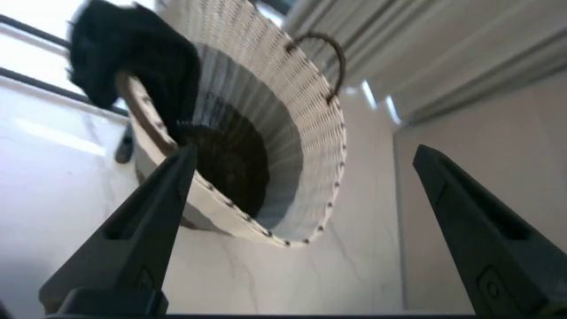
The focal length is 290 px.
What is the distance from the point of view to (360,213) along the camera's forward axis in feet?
3.718

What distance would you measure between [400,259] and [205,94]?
984 millimetres

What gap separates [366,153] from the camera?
1263 mm

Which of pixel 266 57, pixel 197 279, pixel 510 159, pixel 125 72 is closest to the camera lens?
pixel 125 72

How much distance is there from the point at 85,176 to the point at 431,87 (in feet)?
4.310

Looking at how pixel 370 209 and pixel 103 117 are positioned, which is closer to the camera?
pixel 103 117

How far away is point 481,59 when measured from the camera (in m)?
1.085

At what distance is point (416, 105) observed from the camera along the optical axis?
4.377 feet

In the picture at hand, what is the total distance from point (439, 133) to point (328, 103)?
0.851 m

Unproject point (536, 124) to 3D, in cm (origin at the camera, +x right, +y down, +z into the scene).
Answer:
(85.8, -11.5, 96.2)

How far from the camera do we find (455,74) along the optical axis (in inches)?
45.87

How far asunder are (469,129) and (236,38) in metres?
0.981

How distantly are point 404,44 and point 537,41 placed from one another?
0.422 m

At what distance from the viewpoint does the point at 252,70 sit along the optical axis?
2.218ft

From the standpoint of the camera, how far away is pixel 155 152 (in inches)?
17.81

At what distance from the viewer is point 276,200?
2.292 feet

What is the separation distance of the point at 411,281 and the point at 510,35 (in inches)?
37.74

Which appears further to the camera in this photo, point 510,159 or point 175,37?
point 510,159

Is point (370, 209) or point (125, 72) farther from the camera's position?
point (370, 209)

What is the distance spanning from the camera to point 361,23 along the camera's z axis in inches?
40.49

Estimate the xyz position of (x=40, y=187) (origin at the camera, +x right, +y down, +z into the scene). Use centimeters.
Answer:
(-56.6, 6.8, 66.1)

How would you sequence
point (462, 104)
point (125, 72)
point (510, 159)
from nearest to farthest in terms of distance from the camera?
point (125, 72)
point (510, 159)
point (462, 104)

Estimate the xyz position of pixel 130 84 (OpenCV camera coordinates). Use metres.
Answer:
(-0.202, -0.098, 0.379)
